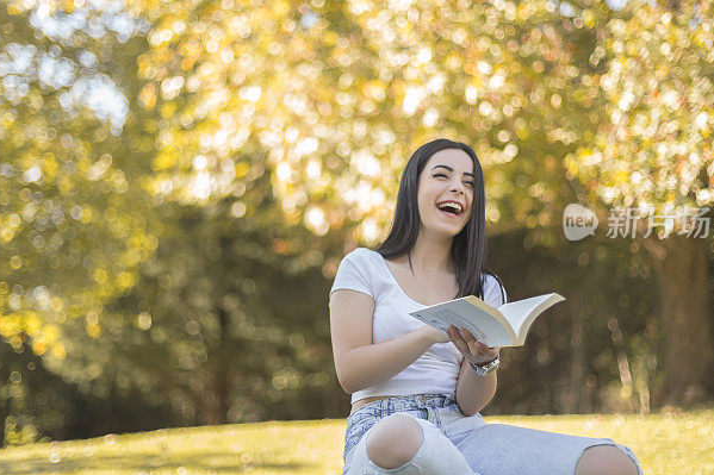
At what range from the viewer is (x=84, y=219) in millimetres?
15402

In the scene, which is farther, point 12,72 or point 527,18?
point 12,72

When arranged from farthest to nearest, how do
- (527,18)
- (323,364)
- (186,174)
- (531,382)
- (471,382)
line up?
(323,364)
(531,382)
(186,174)
(527,18)
(471,382)

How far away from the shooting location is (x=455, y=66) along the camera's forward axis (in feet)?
30.7

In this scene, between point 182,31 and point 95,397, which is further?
point 95,397

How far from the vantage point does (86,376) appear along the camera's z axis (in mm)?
19775

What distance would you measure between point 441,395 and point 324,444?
18.2 feet

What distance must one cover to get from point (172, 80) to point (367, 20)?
2267mm

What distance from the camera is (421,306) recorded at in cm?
415

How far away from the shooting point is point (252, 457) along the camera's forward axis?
9032 mm

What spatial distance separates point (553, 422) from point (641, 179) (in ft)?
9.67

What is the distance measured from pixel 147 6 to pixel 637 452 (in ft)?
20.9

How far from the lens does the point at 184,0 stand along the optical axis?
10.5 meters

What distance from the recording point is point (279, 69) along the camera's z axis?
34.2 ft

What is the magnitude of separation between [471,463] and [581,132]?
19.8 ft

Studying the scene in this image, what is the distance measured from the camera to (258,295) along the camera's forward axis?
20.1 meters

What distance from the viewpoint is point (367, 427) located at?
158 inches

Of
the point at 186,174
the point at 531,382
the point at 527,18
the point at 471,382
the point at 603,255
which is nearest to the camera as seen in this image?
the point at 471,382

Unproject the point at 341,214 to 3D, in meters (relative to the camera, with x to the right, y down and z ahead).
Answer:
(-0.17, -0.24, 11.04)

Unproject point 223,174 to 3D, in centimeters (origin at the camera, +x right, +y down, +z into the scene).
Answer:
(-148, -70, 1140)

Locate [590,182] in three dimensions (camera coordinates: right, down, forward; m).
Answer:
(2.28, -0.54, 10.10)

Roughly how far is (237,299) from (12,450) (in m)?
9.35

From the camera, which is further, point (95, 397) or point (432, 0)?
point (95, 397)
